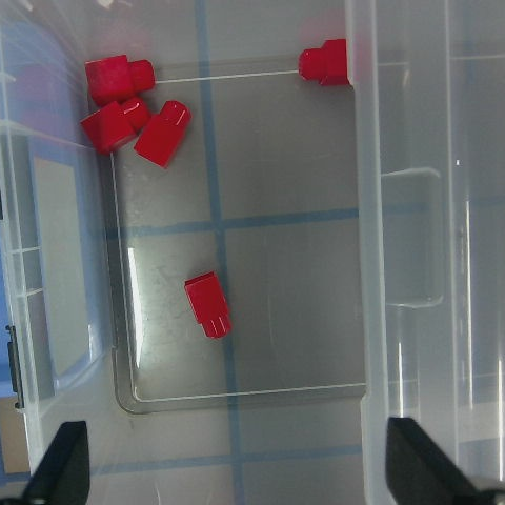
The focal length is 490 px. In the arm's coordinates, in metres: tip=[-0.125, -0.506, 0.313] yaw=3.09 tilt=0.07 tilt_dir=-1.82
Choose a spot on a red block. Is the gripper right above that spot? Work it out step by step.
Red block: pixel (206, 299)
Where the gripper would land: (209, 304)
Gap right in the image ≈ -0.002 m
Gap up in the image ≈ 0.004 m
Image right, in the arm's axes = (cos(yaw), sin(yaw)) = (cos(3.09), sin(3.09)) = (-0.999, 0.052)
Image up, in the arm's axes = (-sin(yaw), cos(yaw)) = (-0.052, -0.999)
Move = gap right × image right + gap up × image up = -0.002 × (-0.999, 0.052) + 0.004 × (-0.052, -0.999) = (0.002, -0.004) m
New position = tip + move = (-0.125, -0.506) + (0.002, -0.004) = (-0.123, -0.510) m
Distance to move = √(0.002² + (-0.004)²) = 0.004 m
Lined up (within 0.02 m)? 0.004 < 0.02, so yes
